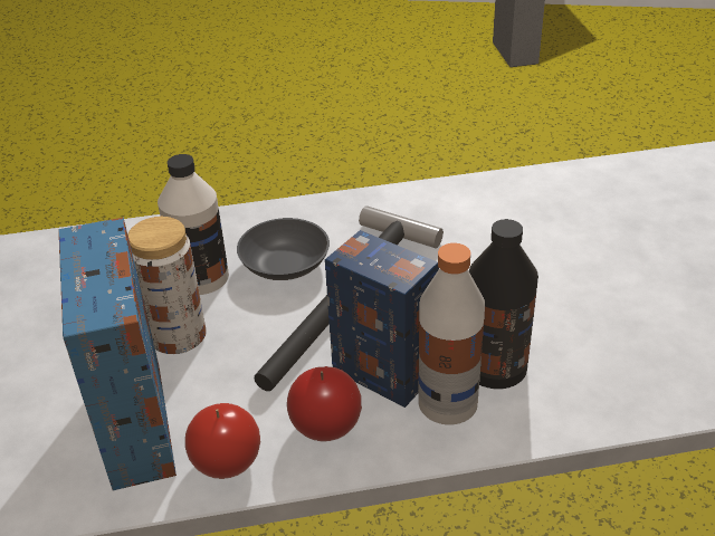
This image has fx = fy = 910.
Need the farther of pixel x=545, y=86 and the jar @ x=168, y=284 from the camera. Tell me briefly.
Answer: Pixel x=545, y=86 is further away.
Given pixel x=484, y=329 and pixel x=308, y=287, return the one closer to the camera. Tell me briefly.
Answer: Pixel x=484, y=329 is nearer.
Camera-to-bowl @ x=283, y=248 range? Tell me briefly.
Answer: It's roughly 117.2 cm from the lens.
